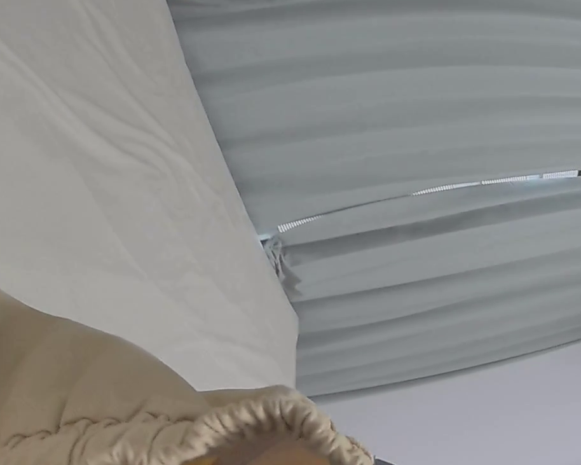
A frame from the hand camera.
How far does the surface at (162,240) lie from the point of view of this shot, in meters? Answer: 0.714 meters.
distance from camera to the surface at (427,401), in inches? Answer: 71.5 inches.
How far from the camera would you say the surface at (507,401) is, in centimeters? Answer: 163.1 centimeters.
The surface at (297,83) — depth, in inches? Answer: 42.9 inches.
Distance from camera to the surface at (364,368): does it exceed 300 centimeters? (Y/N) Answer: N.
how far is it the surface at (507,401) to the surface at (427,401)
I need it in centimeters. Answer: 54.4 centimeters.
